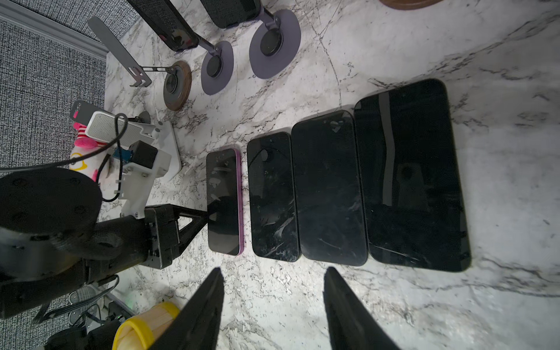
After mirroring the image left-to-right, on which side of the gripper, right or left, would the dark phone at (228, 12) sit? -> right
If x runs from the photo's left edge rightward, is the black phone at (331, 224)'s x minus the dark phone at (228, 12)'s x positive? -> yes
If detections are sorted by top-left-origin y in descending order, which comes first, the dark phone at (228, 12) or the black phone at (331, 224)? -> the black phone
